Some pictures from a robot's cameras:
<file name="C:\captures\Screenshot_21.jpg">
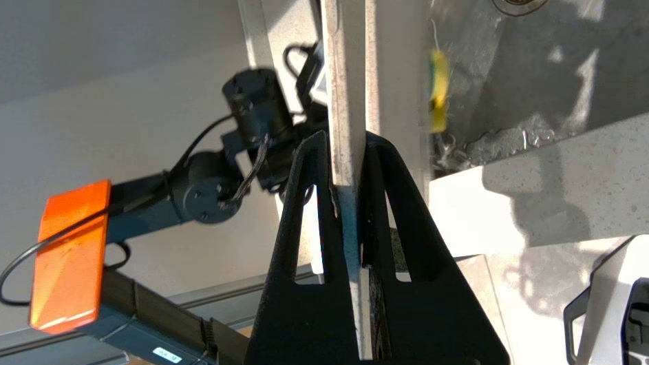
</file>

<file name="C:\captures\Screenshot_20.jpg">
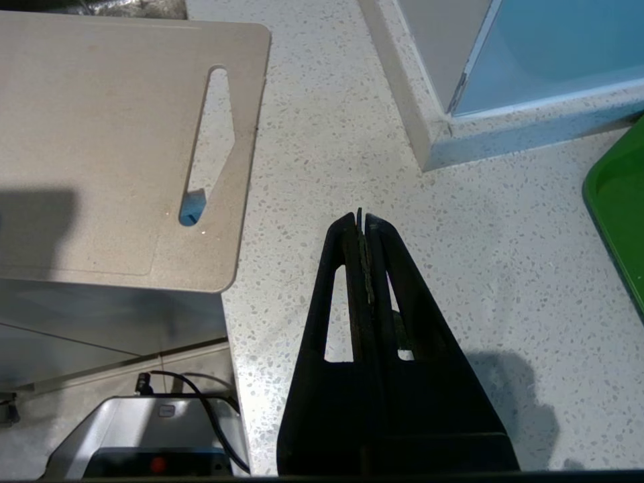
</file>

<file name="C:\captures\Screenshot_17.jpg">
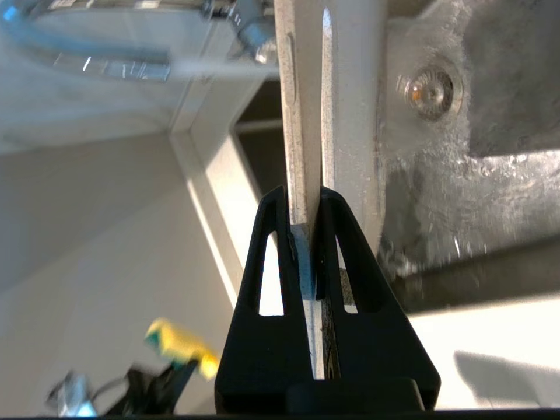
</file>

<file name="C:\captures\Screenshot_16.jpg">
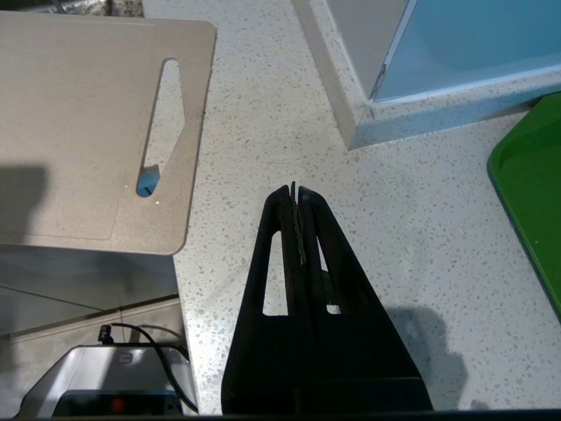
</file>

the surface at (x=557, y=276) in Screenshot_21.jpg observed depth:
134.3 centimetres
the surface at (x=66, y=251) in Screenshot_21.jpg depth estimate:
39.9 centimetres
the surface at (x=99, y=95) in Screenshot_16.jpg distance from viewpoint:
34.5 centimetres
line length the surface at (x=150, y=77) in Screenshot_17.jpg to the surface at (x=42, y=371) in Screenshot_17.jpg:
52.1 centimetres
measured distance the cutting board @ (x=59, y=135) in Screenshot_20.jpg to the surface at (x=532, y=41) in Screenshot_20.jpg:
34.5 centimetres
